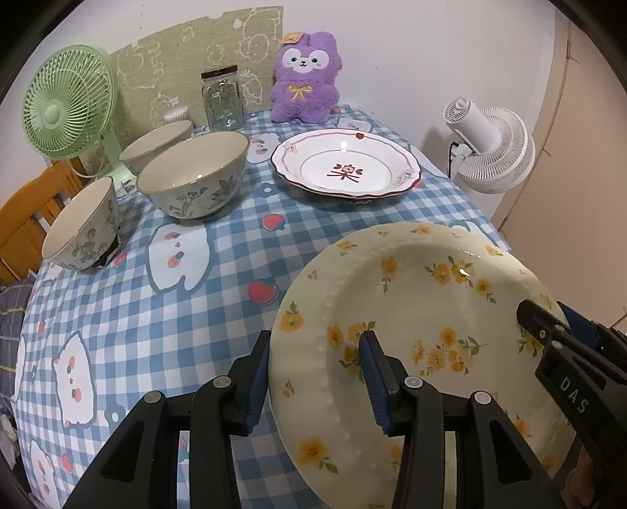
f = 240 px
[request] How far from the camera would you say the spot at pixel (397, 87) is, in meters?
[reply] 0.474 meters.
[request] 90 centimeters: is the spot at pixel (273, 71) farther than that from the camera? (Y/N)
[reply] N.
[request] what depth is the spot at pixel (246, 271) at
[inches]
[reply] 7.9 inches.
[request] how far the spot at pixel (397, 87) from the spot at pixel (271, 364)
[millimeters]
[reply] 696 millimeters.
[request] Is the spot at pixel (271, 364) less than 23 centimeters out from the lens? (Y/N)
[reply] Y.
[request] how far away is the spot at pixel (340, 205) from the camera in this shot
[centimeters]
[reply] 25.0 centimeters.
